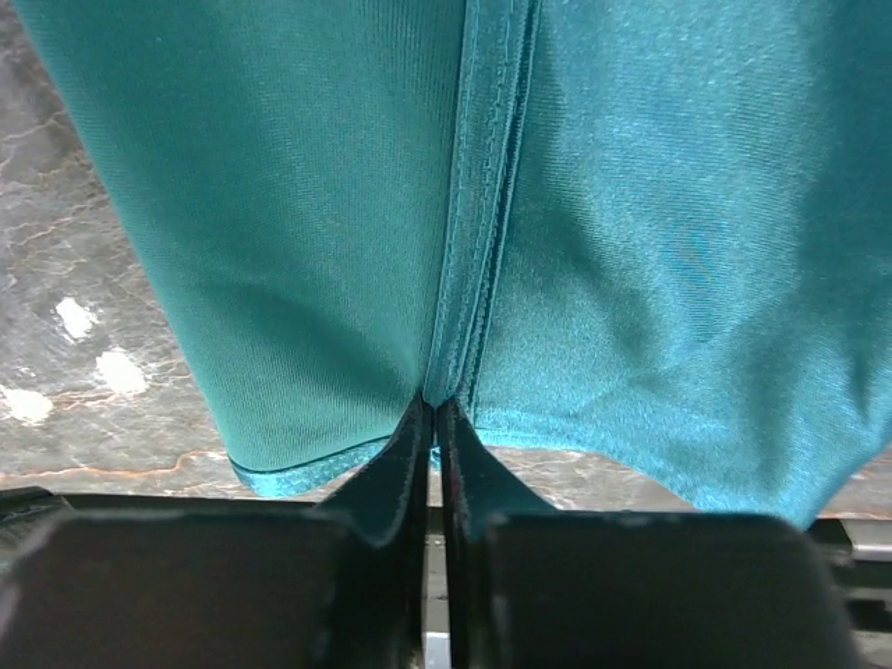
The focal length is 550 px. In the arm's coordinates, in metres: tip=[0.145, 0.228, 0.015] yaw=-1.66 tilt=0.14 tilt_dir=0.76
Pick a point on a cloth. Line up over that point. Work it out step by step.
Cloth: pixel (593, 219)
Going straight down, the gripper lands at: (436, 412)
Gap right in the image: about 0.032 m
Gap up in the image: about 0.061 m
Image right, in the arm's axes = (cos(yaw), sin(yaw)) = (cos(-1.66), sin(-1.66)) = (-0.089, -0.996)
Image up, in the arm's axes = (-sin(yaw), cos(yaw)) = (0.996, -0.089)
Move = gap right * image right + gap up * image up = 0.032 * (-0.089, -0.996) + 0.061 * (0.996, -0.089) = (0.058, -0.037) m
Target = tip + move = (0.145, 0.228) + (0.058, -0.037) = (0.203, 0.191) m
Distance to move = sqrt(0.058^2 + (-0.037)^2) = 0.069 m
Lined up to begin with (within 0.02 m)? 0.069 >= 0.02, so no
